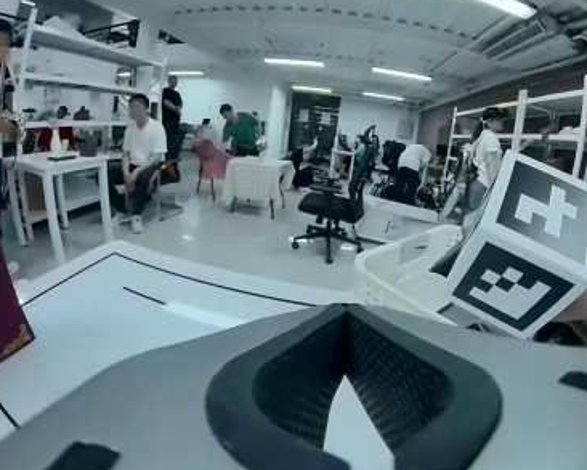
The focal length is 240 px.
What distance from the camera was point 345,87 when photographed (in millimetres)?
4026

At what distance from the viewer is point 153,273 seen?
431 mm

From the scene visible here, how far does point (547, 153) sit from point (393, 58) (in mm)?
3179

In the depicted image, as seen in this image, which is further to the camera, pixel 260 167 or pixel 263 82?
pixel 263 82

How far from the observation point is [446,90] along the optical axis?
11.635ft

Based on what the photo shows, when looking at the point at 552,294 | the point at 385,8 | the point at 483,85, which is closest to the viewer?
the point at 552,294

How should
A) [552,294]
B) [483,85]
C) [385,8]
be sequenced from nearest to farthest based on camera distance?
[552,294] → [385,8] → [483,85]

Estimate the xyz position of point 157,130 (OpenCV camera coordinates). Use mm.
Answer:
(-1433, -1006, 2256)

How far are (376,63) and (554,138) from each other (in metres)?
3.474

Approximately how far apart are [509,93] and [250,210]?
4.503m

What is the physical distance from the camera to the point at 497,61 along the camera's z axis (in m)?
2.220

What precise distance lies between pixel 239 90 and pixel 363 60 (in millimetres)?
2603

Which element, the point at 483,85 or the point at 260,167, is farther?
the point at 483,85

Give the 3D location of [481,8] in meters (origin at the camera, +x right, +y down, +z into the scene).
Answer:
(2.068, -2.530, 1.463)

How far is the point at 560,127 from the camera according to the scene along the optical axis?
1.659 metres

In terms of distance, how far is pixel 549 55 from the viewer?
1483 mm

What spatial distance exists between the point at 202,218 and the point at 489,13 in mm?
4228

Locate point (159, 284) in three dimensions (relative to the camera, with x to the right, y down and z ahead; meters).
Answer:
(-0.228, 0.089, 0.406)

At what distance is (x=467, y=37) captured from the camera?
7.112 ft

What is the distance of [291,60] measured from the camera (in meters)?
3.892

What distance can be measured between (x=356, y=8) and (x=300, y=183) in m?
2.812

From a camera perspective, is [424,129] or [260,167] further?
[424,129]

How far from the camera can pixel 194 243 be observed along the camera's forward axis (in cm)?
226.8
